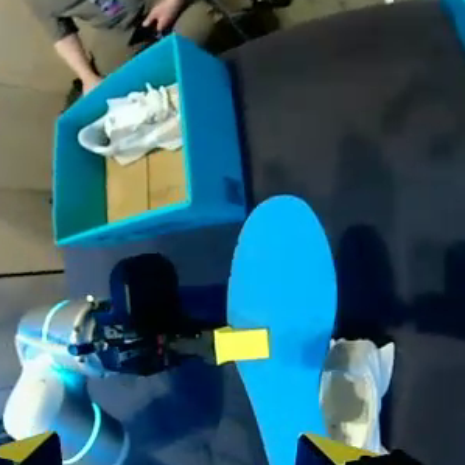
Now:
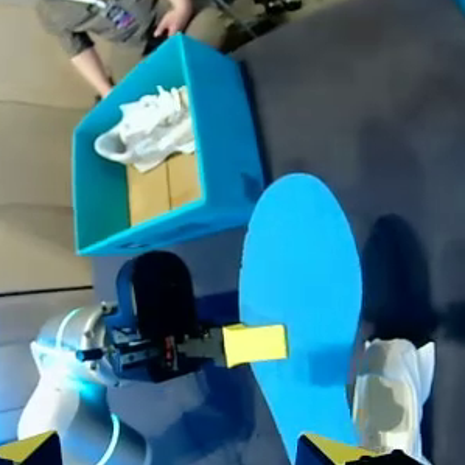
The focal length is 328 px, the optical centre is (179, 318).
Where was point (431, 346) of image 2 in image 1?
[391, 345]
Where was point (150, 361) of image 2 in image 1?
[142, 357]
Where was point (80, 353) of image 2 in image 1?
[72, 348]
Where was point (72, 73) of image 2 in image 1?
[53, 57]
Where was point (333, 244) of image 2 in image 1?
[312, 258]
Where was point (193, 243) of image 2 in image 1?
[170, 237]
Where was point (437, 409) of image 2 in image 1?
[396, 403]
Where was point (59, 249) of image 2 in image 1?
[30, 233]
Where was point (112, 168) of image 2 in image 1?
[93, 160]
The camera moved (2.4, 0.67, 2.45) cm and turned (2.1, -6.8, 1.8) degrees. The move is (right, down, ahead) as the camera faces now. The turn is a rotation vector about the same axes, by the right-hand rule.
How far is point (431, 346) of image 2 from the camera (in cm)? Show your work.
Same point in image 1: (391, 345)
Lens distortion: too large to triangulate
Depth: about 29.8 cm
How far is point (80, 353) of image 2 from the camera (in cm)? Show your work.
Same point in image 1: (72, 348)
Lens distortion: small
With the camera's turn undone = (72, 348) rotated by (-2.1, 6.8, -1.8) degrees = (114, 362)
Parallax in x = 114 - 80 = 34 px
Pixels from centre = 114 - 179 = -65 px
Depth = (focal length * move right - pixels from centre * move ahead) / parallax = (328 * 2.4 - (-65) * 2.45) / 34 = (787.2 - (-159.25)) / 34 = 946.45 / 34 = 27.8 cm
